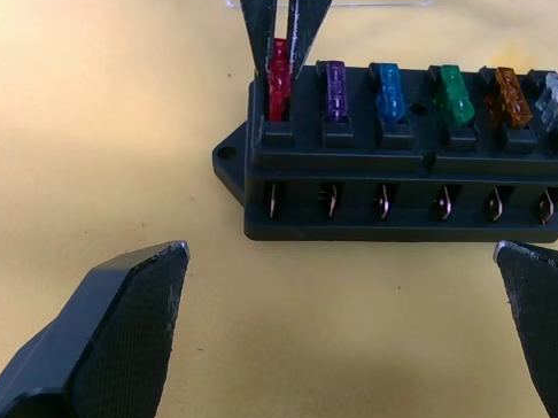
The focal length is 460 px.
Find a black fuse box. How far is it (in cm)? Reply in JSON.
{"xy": [415, 164], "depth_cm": 13.1}
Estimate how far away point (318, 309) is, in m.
0.128
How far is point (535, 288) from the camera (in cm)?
8.8
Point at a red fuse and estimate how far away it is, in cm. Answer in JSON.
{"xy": [278, 71], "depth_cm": 12.3}
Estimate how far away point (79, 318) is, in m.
0.065
